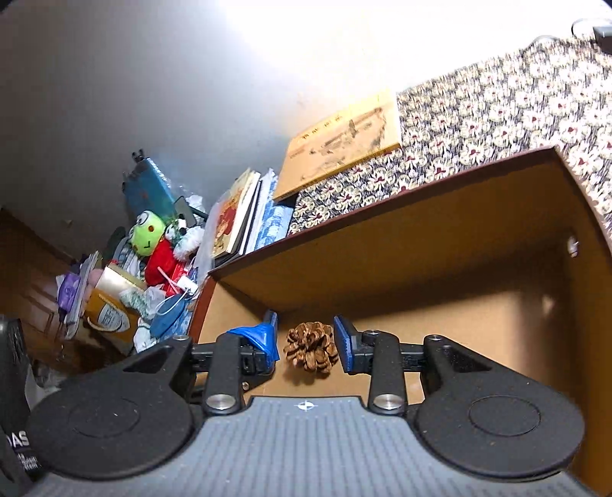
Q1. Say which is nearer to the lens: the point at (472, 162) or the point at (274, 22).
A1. The point at (472, 162) sits closer.

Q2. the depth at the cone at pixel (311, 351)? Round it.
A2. The depth is 25 centimetres.

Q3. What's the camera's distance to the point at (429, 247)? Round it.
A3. Close to 20 centimetres.

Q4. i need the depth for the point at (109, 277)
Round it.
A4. It's 63 centimetres away.

